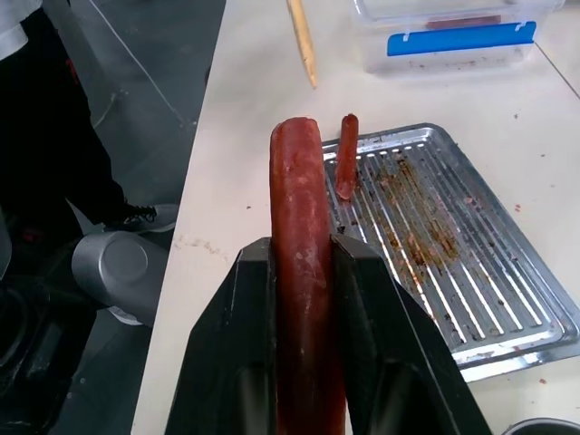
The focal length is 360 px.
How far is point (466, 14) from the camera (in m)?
0.354
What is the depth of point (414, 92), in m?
0.387
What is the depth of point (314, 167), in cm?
9.7
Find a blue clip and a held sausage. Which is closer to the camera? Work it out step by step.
Blue clip: at (462, 41), depth ≈ 36.9 cm
Held sausage: at (299, 273), depth ≈ 8.3 cm
Comparison: 8.3 < 36.9
Closer: held sausage
